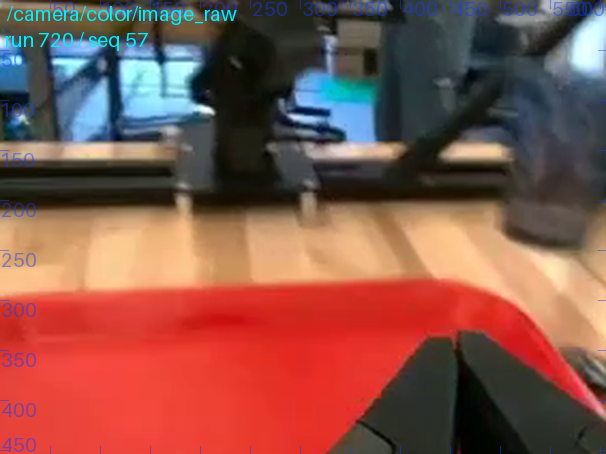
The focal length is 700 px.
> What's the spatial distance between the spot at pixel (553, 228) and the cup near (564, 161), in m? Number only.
0.059
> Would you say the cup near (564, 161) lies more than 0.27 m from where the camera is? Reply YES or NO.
YES
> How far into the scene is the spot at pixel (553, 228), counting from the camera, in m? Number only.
0.567
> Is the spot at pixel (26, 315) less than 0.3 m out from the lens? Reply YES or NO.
NO
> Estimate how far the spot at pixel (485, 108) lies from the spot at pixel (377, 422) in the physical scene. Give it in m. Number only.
0.612
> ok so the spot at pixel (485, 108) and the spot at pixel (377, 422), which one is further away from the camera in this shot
spot at pixel (485, 108)
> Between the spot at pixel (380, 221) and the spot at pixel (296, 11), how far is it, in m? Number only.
0.192
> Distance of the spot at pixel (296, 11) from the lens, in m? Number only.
0.566
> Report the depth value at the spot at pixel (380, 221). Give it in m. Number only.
0.623
